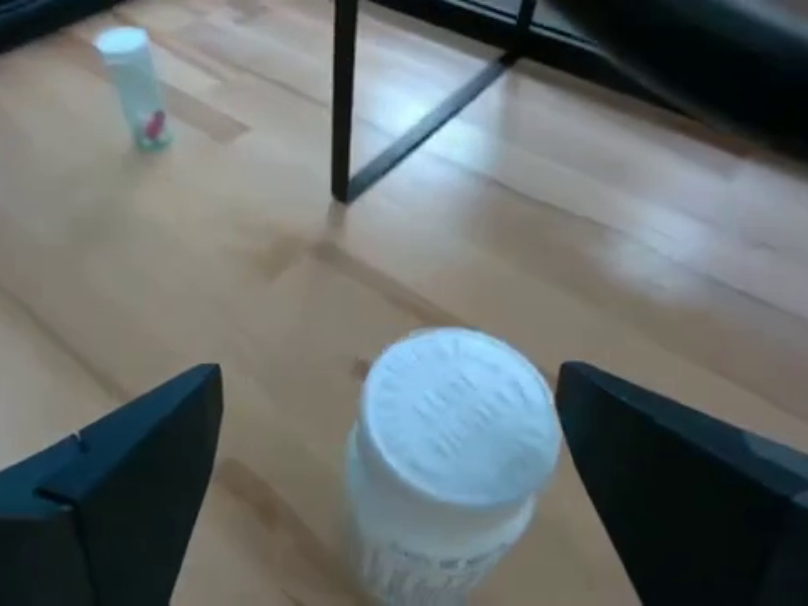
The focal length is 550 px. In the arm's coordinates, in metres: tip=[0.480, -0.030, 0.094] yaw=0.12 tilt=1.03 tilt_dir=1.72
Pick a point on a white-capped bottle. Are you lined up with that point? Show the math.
White-capped bottle: at (451, 453)
Where the gripper would land if lowered vertically: (403, 413)
Error right in the picture ~ 0.009 m
Error up in the picture ~ -0.008 m
Picture right, in the arm's axes = (cos(yaw), sin(yaw)) = (cos(0.12), sin(0.12)) = (0.993, 0.120)
Picture up, in the arm's axes = (-sin(yaw), cos(yaw)) = (-0.120, 0.993)
Move = error right * picture right + error up * picture up = 0.009 * (0.993, 0.120) + (-0.008) * (-0.120, 0.993) = (0.010, -0.007) m
Goal = tip + move = (0.480, -0.030) + (0.010, -0.007) = (0.490, -0.037) m
Distance to move = sqrt(0.010**2 + (-0.007)**2) = 0.012 m
Lined up (within 0.02 m)? 0.012 < 0.02, so yes
